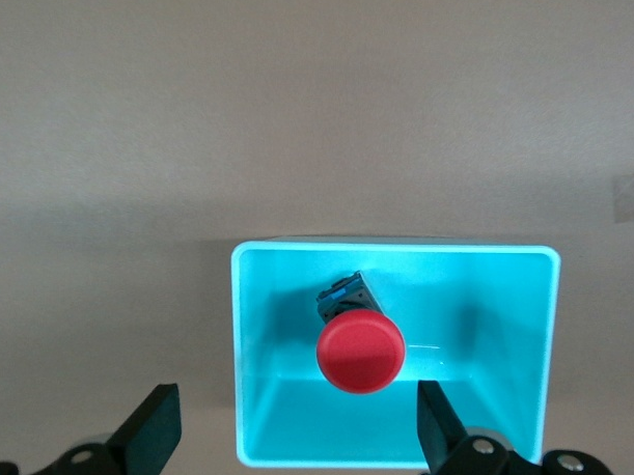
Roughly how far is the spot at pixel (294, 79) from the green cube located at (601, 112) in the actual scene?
I'd need a view that shows the green cube, and this one doesn't.
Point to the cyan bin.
(395, 258)
